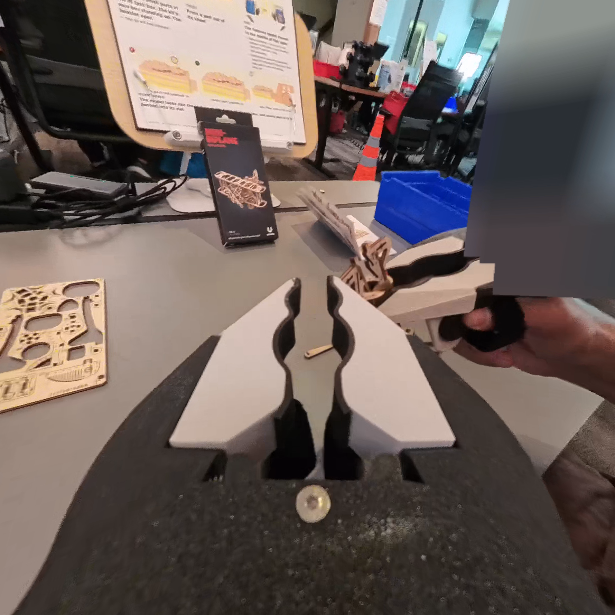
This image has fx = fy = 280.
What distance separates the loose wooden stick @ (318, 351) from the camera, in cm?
That's 32.7 centimetres.
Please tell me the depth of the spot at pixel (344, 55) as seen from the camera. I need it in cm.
Maybe 255.9 centimetres.
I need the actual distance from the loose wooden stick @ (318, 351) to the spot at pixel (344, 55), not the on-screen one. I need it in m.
About 3.252 metres, straight-line.
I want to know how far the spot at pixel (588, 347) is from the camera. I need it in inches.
I'd estimate 7.6 inches.
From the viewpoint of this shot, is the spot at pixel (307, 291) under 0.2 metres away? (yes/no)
no
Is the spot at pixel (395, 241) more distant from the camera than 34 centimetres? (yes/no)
yes
